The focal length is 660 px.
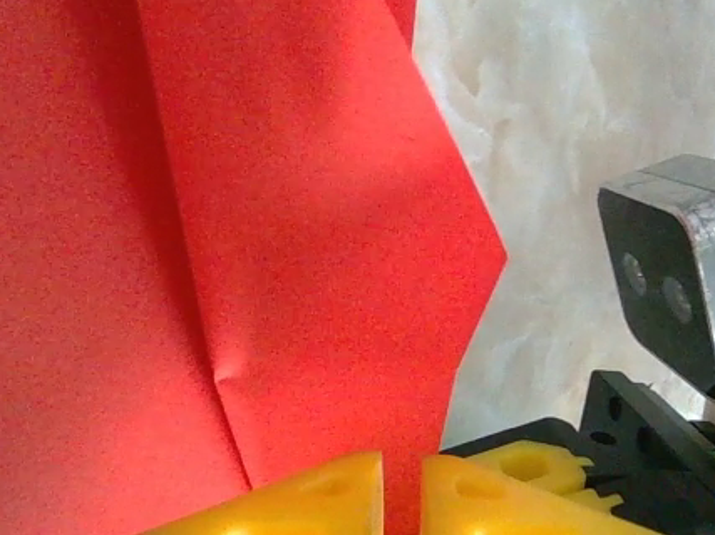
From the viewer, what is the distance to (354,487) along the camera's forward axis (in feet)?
0.261

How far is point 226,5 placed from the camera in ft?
0.327

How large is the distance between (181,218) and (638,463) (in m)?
0.116

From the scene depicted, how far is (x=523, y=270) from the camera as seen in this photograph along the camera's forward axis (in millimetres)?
191

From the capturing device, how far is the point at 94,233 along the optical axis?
94 millimetres

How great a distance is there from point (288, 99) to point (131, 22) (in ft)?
0.092

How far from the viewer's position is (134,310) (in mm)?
101

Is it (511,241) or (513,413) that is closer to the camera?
(511,241)

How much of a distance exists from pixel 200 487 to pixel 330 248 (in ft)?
0.157

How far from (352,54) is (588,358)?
16.9 cm

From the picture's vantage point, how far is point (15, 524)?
0.095 m

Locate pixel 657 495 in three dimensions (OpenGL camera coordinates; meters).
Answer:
(0.060, -0.046, -0.129)

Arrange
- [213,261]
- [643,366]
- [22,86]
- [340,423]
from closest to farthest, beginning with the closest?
[22,86] → [213,261] → [340,423] → [643,366]

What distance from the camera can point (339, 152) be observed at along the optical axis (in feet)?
0.395

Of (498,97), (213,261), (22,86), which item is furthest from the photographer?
(498,97)

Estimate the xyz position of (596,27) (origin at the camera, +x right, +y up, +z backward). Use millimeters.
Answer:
(74, 75, -198)

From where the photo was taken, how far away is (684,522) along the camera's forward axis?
0.395ft

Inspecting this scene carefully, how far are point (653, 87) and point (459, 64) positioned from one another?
13.2 centimetres

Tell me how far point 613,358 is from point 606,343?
1.2 centimetres

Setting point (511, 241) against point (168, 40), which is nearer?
point (168, 40)

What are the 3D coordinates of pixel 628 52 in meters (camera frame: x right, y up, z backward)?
(0.094, 0.074, -0.219)

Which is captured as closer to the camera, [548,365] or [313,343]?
[313,343]

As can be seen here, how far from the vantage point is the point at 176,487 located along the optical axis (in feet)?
0.374
